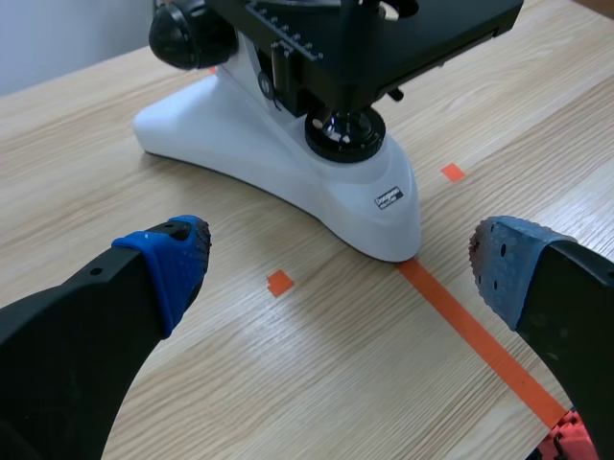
Q: The point at (384,39) is how far from the camera?
A: Depth: 19.1cm.
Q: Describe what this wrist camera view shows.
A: A white microscope with a black stage and knob stands on a light wood-grain table marked with orange tape. Two dark gripper fingers with blue coverings on their tips reach in from the left and right edges. A bit of something red and black shows in the bottom right corner.
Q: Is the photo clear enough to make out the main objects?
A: Yes, the photo is evenly lit and reasonably sharp, so the main objects are easy to make out.
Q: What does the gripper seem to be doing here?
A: Approaching or positioning a microscope
Q: In this picture, how far from the camera is the surface at (563,70)?
A: Estimated at 49.1cm.
Q: Which of these two is further from the camera: the surface at (108,302), the surface at (20,126)?
A: The surface at (20,126) is farther.
